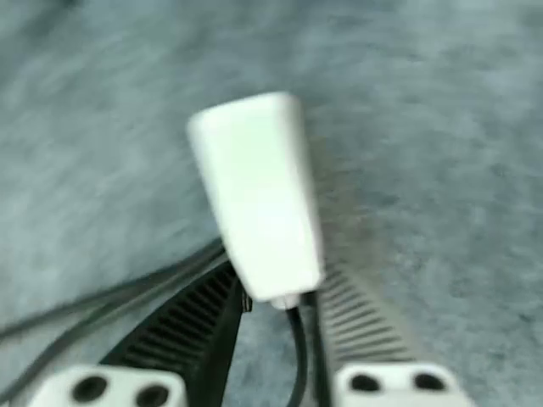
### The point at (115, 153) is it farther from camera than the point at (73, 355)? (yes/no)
no

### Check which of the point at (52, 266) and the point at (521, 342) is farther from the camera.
point at (52, 266)

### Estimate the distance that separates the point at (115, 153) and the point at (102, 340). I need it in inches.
2.9

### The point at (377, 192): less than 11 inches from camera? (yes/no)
yes

